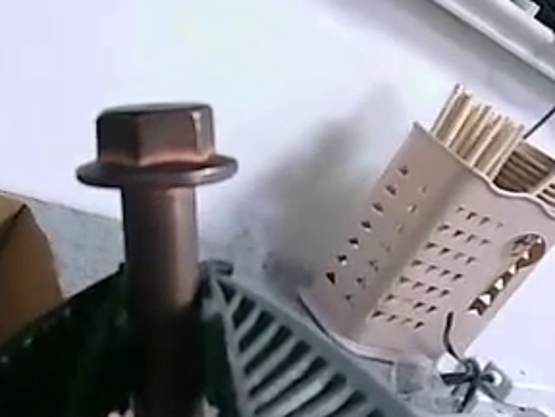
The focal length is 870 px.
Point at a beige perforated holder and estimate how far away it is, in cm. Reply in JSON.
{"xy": [444, 242], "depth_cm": 58.9}
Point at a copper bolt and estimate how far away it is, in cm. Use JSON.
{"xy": [157, 149], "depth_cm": 11.4}
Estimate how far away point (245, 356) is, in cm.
10.6
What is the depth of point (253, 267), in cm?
68.1
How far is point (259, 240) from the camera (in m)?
0.68
